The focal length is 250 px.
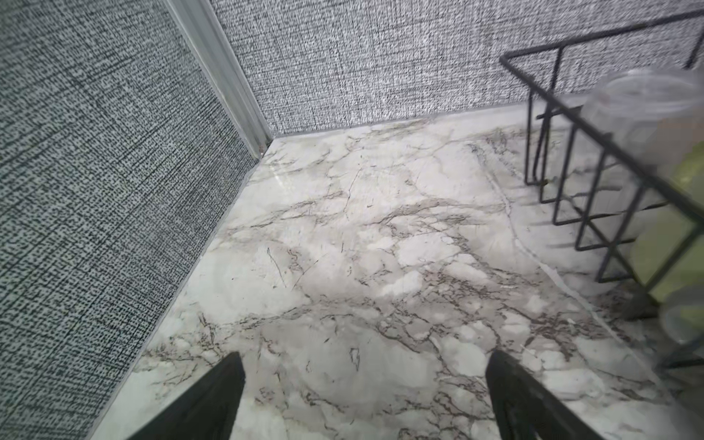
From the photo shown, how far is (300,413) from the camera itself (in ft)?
0.579

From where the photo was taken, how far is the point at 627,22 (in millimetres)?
329

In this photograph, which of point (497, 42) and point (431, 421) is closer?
point (431, 421)

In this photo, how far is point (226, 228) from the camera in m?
0.323

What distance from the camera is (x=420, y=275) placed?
225 millimetres

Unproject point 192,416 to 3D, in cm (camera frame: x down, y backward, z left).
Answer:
(5.3, -7.4, 5.1)

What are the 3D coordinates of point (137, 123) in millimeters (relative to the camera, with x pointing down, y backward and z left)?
(-119, -306, 280)

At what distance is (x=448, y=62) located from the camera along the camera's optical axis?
15.30 inches

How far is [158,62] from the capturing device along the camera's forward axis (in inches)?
13.12

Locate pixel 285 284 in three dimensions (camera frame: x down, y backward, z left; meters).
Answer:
(0.055, -0.249, 0.078)

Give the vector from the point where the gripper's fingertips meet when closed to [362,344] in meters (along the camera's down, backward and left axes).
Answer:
(0.038, -0.104, -0.001)

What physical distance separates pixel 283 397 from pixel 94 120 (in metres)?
0.331

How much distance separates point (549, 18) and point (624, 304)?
0.366m

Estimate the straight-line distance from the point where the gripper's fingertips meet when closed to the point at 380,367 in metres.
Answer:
0.104

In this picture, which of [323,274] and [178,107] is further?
[178,107]

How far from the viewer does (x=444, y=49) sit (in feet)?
1.245

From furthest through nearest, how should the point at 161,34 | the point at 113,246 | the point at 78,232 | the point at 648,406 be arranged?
1. the point at 161,34
2. the point at 113,246
3. the point at 78,232
4. the point at 648,406

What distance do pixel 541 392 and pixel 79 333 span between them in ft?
1.245

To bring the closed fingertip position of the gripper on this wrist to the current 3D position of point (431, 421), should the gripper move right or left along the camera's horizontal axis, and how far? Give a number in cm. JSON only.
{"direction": "right", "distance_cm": 4.6}

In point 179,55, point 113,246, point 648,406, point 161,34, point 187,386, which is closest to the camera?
point 648,406

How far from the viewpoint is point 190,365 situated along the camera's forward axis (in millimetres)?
216

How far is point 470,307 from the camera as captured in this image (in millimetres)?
198

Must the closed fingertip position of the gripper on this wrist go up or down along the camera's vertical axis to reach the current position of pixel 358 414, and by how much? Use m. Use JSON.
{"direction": "down", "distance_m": 0.070}

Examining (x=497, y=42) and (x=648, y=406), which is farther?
(x=497, y=42)

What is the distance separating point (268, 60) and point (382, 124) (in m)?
0.223

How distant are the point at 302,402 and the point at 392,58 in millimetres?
441

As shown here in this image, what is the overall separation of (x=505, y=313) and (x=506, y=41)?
0.374 meters
